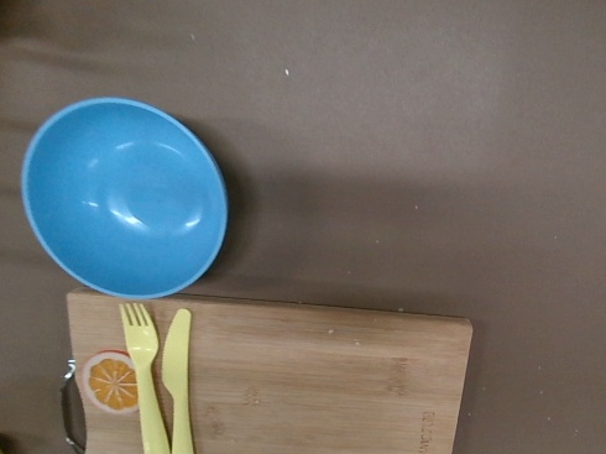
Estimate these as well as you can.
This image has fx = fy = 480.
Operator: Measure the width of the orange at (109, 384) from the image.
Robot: Approx. 46 mm.
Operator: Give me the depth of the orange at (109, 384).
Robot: Approx. 399 mm.
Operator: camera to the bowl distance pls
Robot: Approx. 355 mm.
